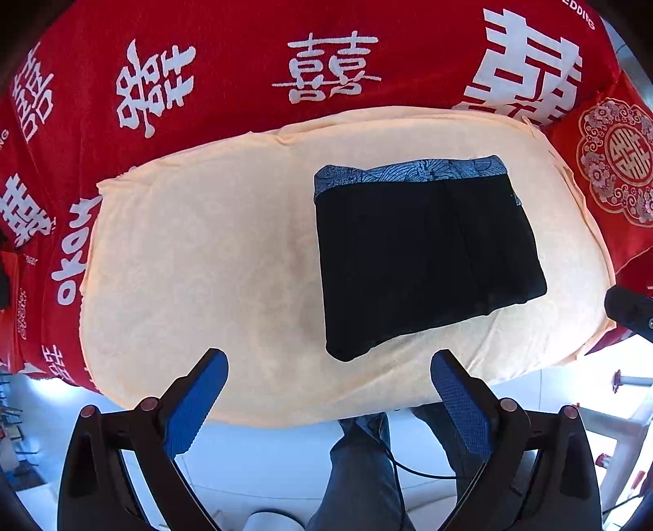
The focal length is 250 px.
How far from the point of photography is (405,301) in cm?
24.3

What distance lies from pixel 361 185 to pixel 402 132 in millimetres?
215

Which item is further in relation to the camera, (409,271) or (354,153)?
(354,153)

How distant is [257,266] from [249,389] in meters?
0.17

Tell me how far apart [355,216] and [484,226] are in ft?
0.50

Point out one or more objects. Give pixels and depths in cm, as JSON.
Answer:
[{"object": "peach towel", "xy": [196, 266], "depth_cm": 34.2}, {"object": "black pants", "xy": [425, 253], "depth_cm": 25.0}]

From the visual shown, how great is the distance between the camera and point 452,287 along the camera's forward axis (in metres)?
0.24

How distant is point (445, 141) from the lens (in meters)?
0.37

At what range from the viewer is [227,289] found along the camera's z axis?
33.4cm

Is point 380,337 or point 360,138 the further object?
point 360,138

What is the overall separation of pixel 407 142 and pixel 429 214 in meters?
0.20

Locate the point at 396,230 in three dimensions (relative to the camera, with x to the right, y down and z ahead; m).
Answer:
(0.071, -0.050, 0.257)

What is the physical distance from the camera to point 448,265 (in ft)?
0.81

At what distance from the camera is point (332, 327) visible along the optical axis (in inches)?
9.97

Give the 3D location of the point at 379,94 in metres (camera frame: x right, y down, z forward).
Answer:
(0.092, -0.335, 0.366)

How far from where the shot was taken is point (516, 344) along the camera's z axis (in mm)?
295

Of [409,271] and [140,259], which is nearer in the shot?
[409,271]

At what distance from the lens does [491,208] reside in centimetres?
25.2
